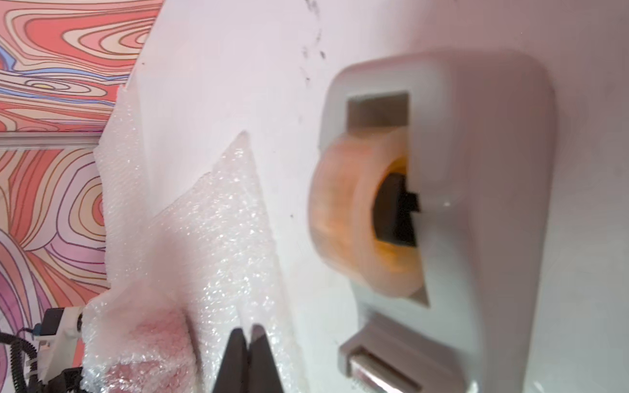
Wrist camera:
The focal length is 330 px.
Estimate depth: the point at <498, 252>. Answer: 107 millimetres
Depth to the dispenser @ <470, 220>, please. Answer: 97 millimetres
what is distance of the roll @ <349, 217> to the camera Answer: 101 millimetres
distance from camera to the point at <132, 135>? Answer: 520 millimetres
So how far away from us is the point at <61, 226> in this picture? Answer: 751 millimetres
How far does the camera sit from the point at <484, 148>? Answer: 96 millimetres
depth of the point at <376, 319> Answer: 139 millimetres
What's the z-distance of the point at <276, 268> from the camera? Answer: 237 millimetres
